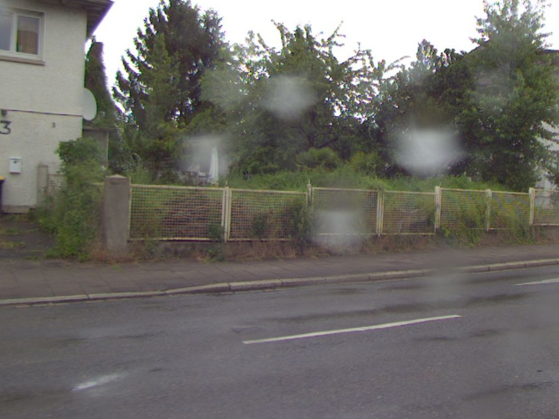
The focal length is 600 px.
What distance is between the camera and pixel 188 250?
39.6 ft

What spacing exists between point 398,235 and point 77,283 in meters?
8.00

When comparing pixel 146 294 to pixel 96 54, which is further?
pixel 96 54

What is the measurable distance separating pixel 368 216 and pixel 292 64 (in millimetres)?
18156

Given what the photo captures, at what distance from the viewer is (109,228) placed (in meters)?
11.5

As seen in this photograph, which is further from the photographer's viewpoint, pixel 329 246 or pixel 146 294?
pixel 329 246

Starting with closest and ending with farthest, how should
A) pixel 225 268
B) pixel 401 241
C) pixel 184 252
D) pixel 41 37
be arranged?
pixel 225 268 < pixel 184 252 < pixel 401 241 < pixel 41 37

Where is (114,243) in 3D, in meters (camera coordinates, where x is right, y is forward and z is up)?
(-3.03, 11.45, -0.59)

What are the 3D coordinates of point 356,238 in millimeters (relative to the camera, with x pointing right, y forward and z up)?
(1784, 13866, -653)

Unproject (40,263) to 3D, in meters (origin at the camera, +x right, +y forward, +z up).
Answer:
(-3.99, 10.53, -0.87)

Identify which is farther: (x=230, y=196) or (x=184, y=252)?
(x=230, y=196)

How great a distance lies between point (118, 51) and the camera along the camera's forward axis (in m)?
48.1

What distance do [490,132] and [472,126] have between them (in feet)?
2.24

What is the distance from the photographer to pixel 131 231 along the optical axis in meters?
11.8

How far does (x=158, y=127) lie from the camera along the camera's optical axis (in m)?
15.2

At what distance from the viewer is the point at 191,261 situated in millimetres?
11329

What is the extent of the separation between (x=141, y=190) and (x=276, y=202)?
3024mm

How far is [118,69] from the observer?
4803cm

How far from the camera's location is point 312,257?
12195mm

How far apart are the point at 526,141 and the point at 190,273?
1503 cm

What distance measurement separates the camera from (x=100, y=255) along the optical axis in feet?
36.9

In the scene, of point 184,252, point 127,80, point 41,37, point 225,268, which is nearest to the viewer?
point 225,268

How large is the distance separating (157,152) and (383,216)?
19.5 ft
